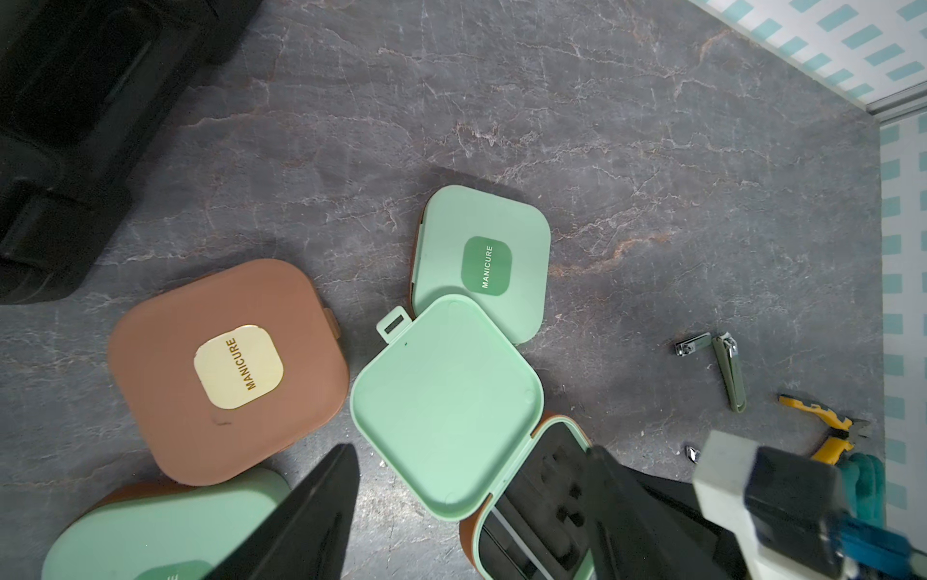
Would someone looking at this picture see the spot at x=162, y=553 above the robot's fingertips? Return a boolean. False.
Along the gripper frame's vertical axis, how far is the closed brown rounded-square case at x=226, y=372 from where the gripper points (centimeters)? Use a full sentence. In the end effector's frame, the vertical correction needed to align with the closed brown rounded-square case at x=226, y=372 is 4 centimeters down.
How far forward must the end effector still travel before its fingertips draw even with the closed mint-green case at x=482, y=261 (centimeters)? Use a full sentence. The axial distance from the jaws to the closed mint-green case at x=482, y=261 is 16 centimeters.
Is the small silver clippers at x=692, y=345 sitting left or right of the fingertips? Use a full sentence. For alignment with the small silver clippers at x=692, y=345, the direction of travel is right.
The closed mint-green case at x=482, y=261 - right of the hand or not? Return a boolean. true
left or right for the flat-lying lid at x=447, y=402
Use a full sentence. Relative to my fingers, the flat-lying lid at x=447, y=402 is on my left.
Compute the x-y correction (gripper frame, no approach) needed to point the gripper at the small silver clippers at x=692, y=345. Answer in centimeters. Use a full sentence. In the gripper's own frame, pointing the fingers straight at the small silver clippers at x=692, y=345 calls for a shift of 24 centimeters right and 12 centimeters down.
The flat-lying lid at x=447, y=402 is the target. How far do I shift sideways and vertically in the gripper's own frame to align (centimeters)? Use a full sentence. To line the gripper up with the flat-lying lid at x=447, y=402 in its own frame, it should move 1 centimeter left and 8 centimeters down.
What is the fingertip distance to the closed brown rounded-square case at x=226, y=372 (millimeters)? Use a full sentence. The Euclidean distance from the gripper fingertips to the closed brown rounded-square case at x=226, y=372 is 167 millimeters.
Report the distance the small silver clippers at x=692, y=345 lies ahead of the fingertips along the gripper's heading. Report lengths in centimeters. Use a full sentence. The forward offset of the small silver clippers at x=692, y=345 from the gripper's fingertips along the tool axis is 21 centimeters.
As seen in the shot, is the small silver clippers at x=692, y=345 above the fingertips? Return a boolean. True.
